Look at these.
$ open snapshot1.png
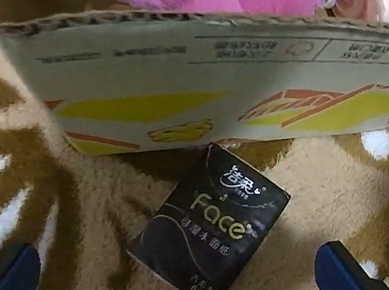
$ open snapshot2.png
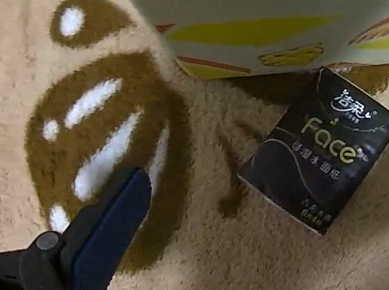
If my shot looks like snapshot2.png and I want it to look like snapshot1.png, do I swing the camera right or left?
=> right
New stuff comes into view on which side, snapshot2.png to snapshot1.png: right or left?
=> right
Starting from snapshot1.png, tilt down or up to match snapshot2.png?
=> down
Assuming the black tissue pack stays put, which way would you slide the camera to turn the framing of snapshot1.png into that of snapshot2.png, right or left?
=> left
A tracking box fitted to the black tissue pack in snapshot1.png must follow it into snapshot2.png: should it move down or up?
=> up
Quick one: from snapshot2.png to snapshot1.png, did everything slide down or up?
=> down
